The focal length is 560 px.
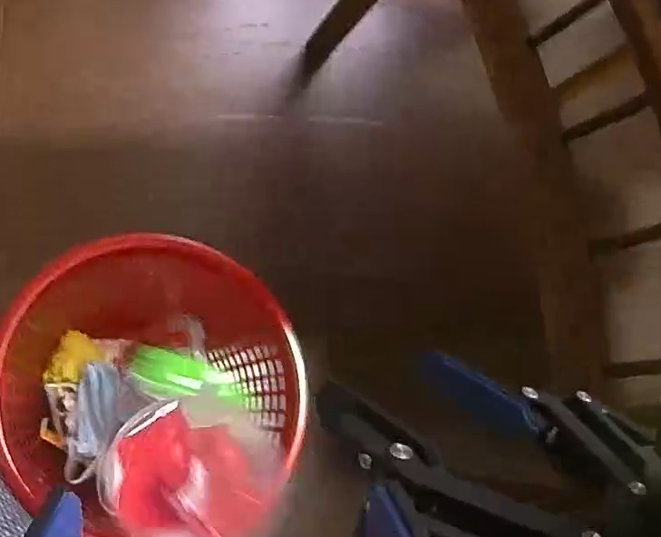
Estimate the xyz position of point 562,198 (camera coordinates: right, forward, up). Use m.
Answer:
(0.161, 0.363, 0.052)

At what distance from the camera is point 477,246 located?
72.3cm

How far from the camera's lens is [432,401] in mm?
638

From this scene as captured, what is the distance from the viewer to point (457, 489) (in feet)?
0.464

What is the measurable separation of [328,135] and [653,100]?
421mm

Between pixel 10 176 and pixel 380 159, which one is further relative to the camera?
pixel 380 159

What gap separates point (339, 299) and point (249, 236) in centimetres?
12.0

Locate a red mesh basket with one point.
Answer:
(43, 308)

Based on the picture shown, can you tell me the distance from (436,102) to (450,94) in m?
0.035

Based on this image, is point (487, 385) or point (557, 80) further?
point (557, 80)

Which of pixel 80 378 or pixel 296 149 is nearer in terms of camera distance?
pixel 80 378

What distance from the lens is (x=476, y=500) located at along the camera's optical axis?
0.139 m

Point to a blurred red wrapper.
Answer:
(179, 490)

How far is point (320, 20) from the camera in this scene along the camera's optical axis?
0.697m

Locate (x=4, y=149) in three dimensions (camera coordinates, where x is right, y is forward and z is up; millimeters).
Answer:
(-317, 483, 131)

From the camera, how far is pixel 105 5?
56.7 cm

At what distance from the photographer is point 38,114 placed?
0.506 meters

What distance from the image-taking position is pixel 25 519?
0.264 meters

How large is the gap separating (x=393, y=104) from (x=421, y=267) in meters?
0.217
